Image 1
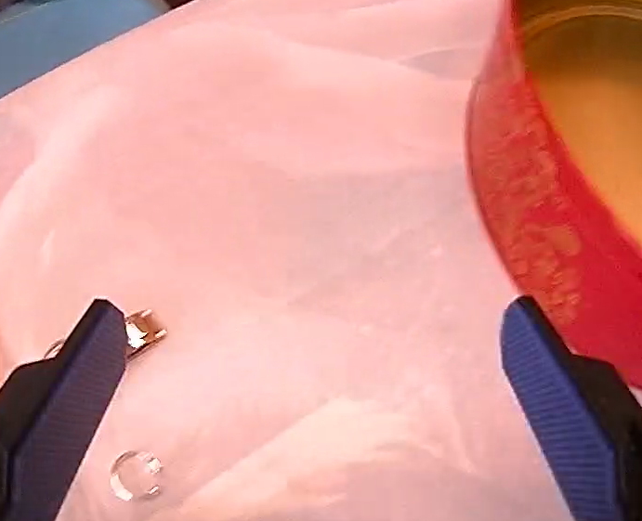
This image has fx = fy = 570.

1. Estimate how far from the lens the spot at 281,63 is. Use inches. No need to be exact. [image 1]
About 12 inches.
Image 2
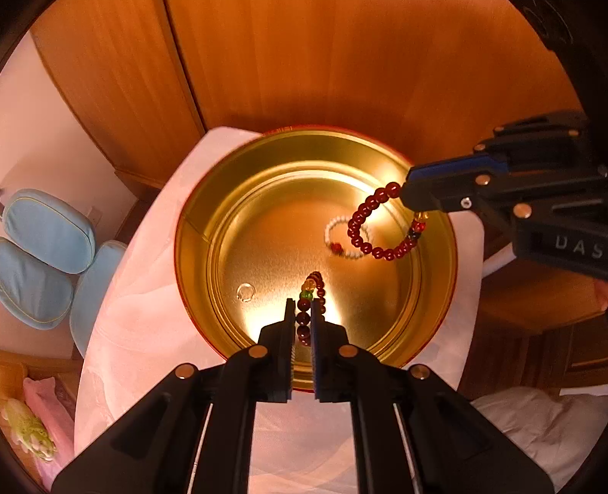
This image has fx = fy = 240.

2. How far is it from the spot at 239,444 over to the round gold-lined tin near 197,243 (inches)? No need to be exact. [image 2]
About 9 inches.
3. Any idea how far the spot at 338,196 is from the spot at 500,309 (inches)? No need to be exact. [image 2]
About 27 inches.
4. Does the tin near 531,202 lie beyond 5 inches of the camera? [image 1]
Yes.
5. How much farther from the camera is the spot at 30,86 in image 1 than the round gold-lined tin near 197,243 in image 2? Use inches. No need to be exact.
2 inches.
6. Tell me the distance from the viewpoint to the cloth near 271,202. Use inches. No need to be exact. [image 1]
About 11 inches.
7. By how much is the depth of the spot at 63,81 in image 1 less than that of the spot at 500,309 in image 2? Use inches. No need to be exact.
9 inches.
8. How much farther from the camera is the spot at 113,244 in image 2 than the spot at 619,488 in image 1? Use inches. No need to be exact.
21 inches.
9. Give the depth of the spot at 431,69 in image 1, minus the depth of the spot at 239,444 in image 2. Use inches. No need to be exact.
10 inches.
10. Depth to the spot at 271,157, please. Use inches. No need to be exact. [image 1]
About 11 inches.
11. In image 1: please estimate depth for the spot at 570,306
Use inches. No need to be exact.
About 9 inches.
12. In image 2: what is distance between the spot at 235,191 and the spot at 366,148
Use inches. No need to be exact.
About 7 inches.
